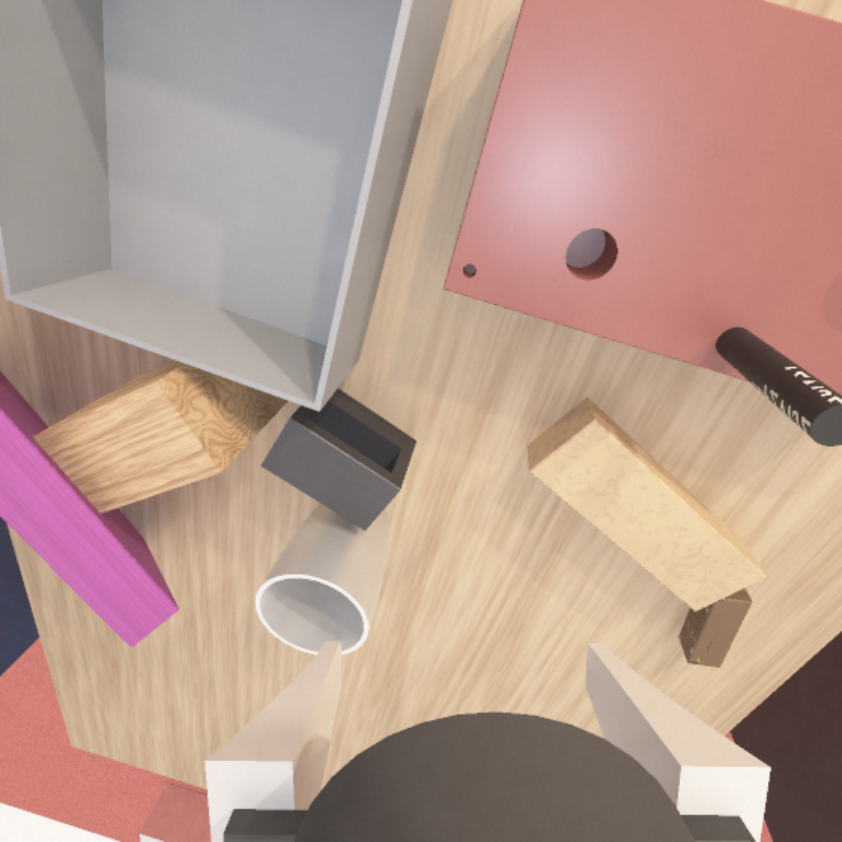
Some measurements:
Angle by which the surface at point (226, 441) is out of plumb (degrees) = 0
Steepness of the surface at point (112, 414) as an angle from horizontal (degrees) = 0
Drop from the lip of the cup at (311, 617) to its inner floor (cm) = 7.2
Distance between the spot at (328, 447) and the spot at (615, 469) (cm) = 13.4
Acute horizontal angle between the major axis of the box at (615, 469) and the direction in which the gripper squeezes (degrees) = 40
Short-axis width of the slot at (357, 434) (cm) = 2.3
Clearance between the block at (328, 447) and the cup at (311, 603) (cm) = 1.0
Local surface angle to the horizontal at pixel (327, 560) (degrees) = 89
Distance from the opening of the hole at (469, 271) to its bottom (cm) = 0.8
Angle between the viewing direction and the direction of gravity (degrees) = 30
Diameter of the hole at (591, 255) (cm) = 1.7
